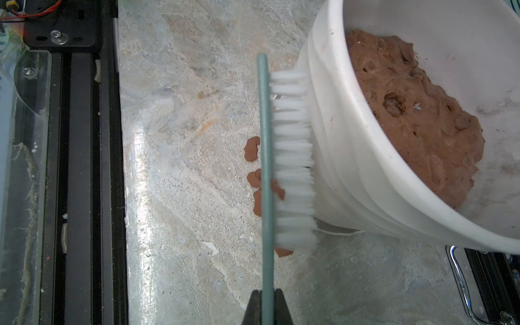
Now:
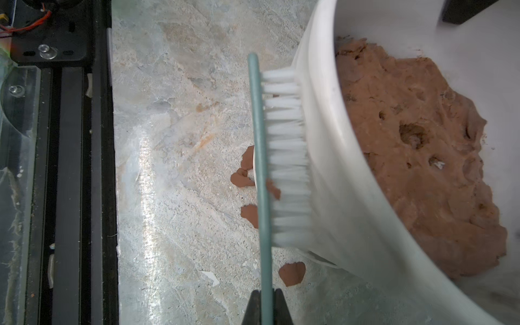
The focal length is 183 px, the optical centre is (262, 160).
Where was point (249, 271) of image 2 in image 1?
[245, 242]
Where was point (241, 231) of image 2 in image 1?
[239, 208]
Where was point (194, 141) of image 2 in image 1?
[196, 125]
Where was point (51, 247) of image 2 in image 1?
[64, 217]
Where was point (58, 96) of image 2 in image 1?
[69, 79]
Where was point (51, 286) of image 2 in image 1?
[65, 251]
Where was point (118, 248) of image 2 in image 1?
[126, 219]
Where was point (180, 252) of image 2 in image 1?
[183, 224]
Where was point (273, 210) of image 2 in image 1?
moved
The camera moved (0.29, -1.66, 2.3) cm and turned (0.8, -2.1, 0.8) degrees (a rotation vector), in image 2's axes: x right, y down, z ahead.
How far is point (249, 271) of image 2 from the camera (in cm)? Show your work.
In image 1: (245, 242)
Lens distortion: small, but non-square pixels can throw off triangulation
Depth ~ 20.4 cm
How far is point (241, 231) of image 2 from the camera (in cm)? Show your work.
In image 1: (239, 208)
Lens distortion: small
Corrected for the turn = (239, 208) rotated by (-0.8, 2.1, -0.8) degrees = (246, 211)
Parallax in y = 211 - 231 = -20 px
Pixels from centre = 211 - 160 = 51 px
Depth = (focal length * move down - pixels from centre * move ahead) / parallax = (183 * (-1.66) - 51 * 2.3) / (-20) = (-303.78 - 117.3) / (-20) = -421.08 / (-20) = 21.1 cm
